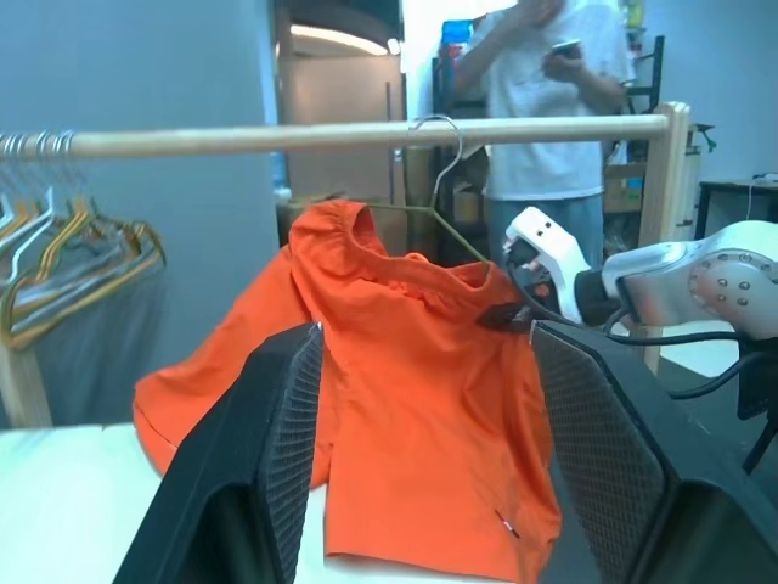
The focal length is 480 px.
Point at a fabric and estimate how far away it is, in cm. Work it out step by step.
Location: (433, 434)
Edge pixels: (327, 506), (437, 266)
Size in pixels = sqrt((437 - 327)^2 + (506 - 266)^2) = 264 px
True size: about 23.8 cm
Depth = focal length * true size / size in pixels = 480 * 23.8 / 264 = 43.3 cm
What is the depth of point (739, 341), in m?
0.322
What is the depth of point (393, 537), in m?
0.355
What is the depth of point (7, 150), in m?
0.470
